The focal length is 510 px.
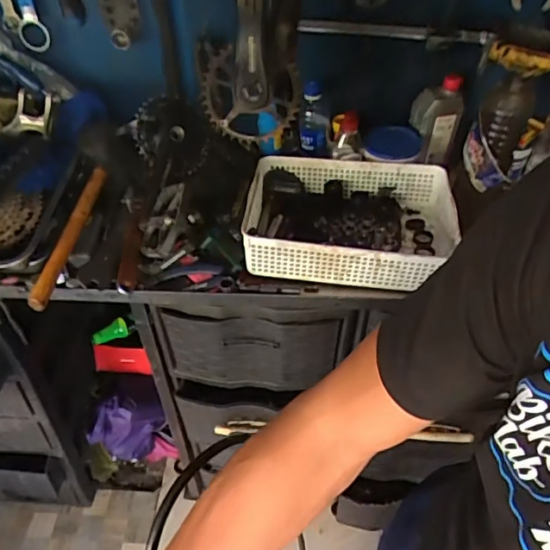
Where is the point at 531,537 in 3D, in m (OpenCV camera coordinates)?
(0.134, 0.137, 0.268)

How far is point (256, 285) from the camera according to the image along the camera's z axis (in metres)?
0.80

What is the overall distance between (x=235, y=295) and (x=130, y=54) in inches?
21.14

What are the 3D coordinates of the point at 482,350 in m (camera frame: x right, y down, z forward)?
(0.122, 0.044, 0.302)

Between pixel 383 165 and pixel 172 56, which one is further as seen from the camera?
pixel 172 56

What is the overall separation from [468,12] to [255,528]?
827mm

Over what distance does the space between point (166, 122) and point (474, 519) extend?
2.544 ft

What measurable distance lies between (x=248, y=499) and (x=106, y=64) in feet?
2.93

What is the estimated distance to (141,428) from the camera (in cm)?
132.7

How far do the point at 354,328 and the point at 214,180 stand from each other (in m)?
0.39

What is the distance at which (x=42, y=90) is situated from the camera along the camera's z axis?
95.0 centimetres

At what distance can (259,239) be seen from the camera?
2.465 ft

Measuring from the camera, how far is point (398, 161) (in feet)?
2.97

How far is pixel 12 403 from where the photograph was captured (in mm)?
1086

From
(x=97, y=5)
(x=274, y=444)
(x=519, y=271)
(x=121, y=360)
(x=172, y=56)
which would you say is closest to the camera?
(x=519, y=271)

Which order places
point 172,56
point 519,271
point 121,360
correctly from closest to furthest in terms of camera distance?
point 519,271
point 172,56
point 121,360

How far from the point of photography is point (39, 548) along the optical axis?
4.418 feet

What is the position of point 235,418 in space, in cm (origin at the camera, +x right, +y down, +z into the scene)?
(-7.5, 27.5, 98.4)

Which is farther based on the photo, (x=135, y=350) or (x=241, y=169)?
(x=135, y=350)

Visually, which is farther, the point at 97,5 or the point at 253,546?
the point at 97,5

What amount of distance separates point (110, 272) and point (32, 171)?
0.755 ft

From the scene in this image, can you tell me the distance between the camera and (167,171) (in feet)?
2.90

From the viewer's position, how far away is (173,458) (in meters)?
1.47
